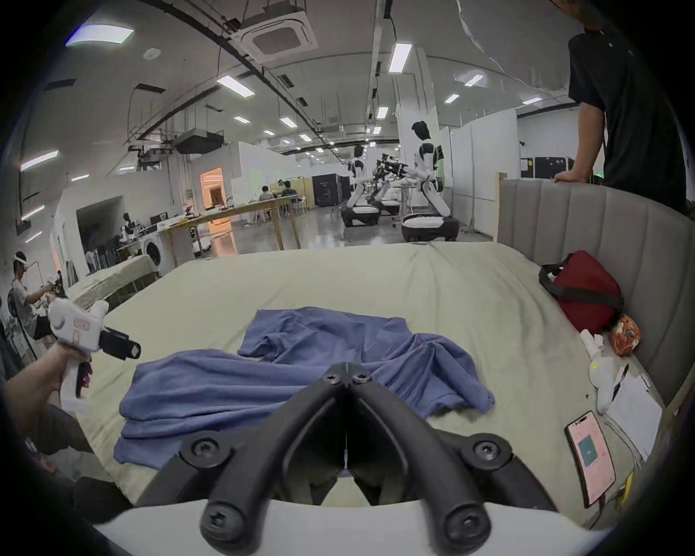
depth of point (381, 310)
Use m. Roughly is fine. I'd estimate 0.49 m.
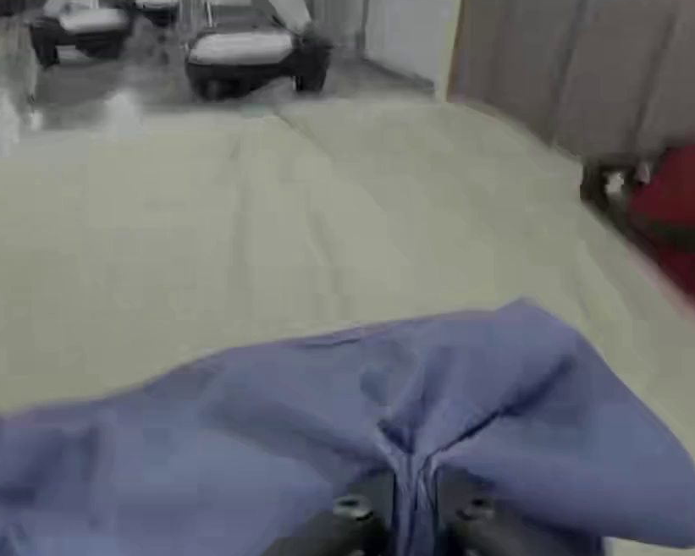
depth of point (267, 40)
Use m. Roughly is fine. I'd estimate 2.07 m.
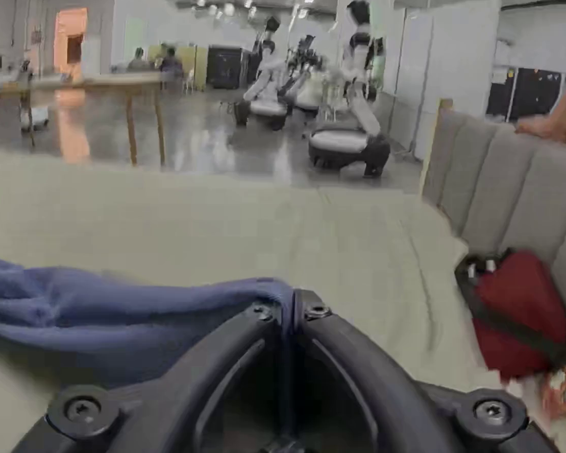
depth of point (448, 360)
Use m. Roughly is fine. I'd estimate 0.40 m.
